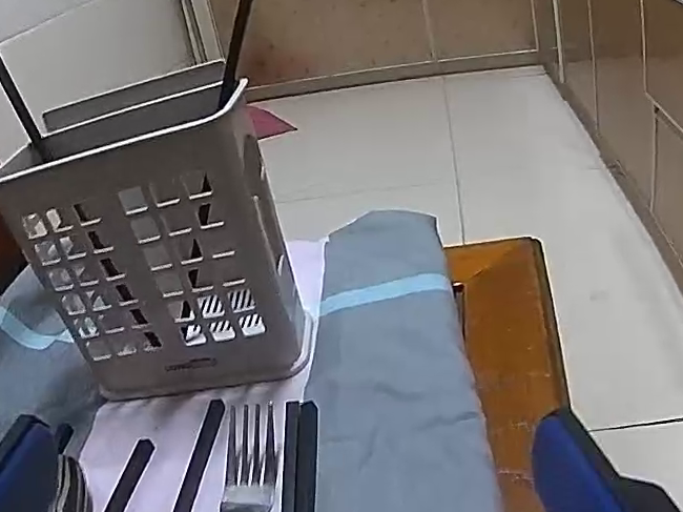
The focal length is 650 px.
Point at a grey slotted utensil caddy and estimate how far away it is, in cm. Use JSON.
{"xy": [142, 220], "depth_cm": 31.6}
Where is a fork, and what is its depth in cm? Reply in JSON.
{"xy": [253, 462], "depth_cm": 30.6}
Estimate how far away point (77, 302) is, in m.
0.350
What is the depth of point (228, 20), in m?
2.212
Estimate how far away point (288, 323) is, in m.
0.352
